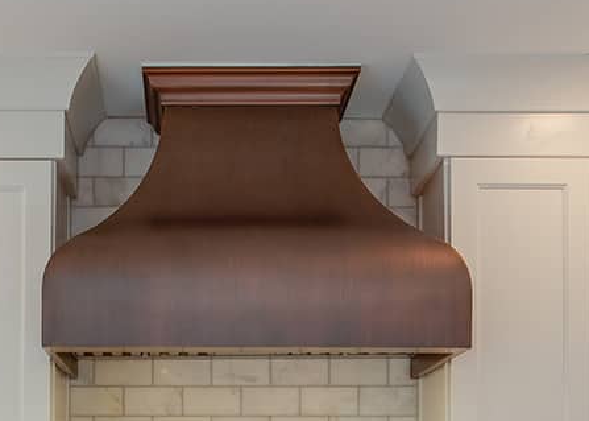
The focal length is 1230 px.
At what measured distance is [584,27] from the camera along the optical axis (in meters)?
2.42

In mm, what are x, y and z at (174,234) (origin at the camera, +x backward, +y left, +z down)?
(-2424, 237, 47)

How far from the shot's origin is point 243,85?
265cm

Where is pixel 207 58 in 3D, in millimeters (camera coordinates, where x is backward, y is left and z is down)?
(-2604, 184, -320)

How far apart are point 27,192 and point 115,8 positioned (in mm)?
521

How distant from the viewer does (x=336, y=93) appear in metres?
2.67

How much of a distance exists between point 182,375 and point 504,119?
3.24 feet

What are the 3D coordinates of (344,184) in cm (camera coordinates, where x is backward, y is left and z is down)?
(-260, -11, -6)

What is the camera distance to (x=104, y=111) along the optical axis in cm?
298

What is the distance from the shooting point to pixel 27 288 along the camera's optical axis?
8.42ft

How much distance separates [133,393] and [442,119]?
3.29 feet

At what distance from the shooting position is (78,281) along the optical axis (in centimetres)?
235

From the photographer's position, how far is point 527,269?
2603 millimetres

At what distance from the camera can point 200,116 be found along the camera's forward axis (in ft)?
8.72

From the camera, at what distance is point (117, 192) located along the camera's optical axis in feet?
9.91

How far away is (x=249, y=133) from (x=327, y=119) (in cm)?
17

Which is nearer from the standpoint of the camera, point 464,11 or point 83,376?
point 464,11

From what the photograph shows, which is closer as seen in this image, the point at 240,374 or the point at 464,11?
the point at 464,11

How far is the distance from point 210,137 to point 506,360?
78 centimetres

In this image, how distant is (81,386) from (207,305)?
0.72 metres

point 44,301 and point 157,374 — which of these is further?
point 157,374
